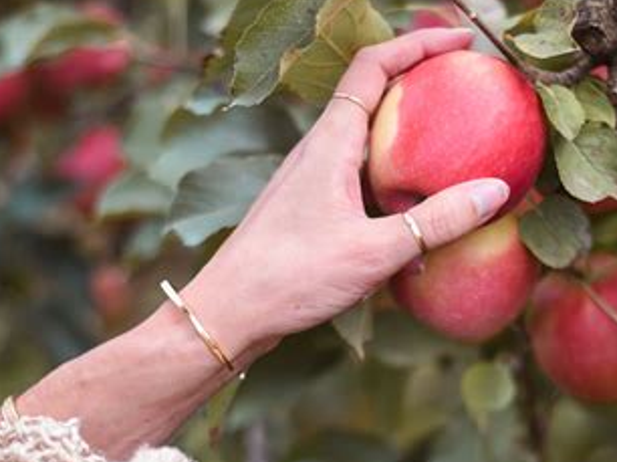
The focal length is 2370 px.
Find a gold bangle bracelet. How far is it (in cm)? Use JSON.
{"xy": [200, 329], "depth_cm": 104.7}
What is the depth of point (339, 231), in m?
1.031
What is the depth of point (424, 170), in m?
1.027
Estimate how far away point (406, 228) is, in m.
1.025
